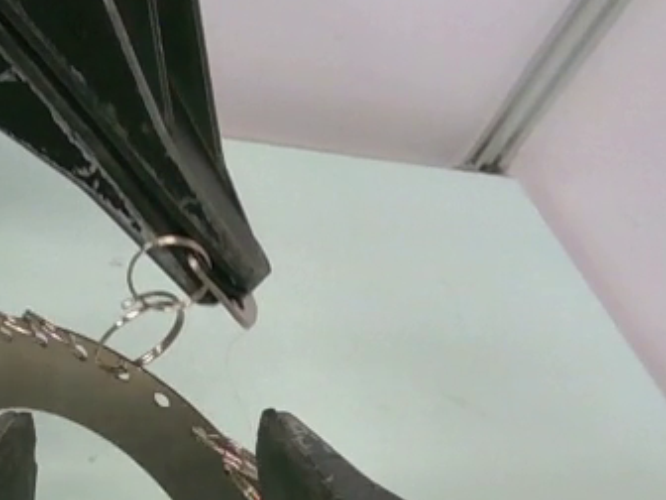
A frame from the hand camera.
Question: Okay, the spot at (274, 258) versus the spot at (288, 78): which one's closer to the camera?
A: the spot at (288, 78)
B: the spot at (274, 258)
Answer: B: the spot at (274, 258)

Question: How far back from the lens is the spot at (349, 292)?
A: 69 cm
B: 34 cm
Answer: A: 69 cm

Question: What's the z-distance of the spot at (538, 401) from the camera?
A: 69 cm
B: 109 cm
Answer: A: 69 cm

Question: How far into the scene is the spot at (575, 86), counting from the camera?
A: 91 cm
B: 134 cm
Answer: A: 91 cm

Question: Checking: how far is the spot at (575, 86) from the spot at (183, 141)?
A: 25 cm
B: 79 cm
C: 44 cm
D: 14 cm
Answer: B: 79 cm

Question: is the spot at (643, 409) closer than 40 cm to the camera
A: Yes
B: No
Answer: B: No

Question: Estimate the distance from the camera to the spot at (183, 141).
A: 59 cm
B: 40 cm
C: 17 cm
D: 26 cm
Answer: C: 17 cm

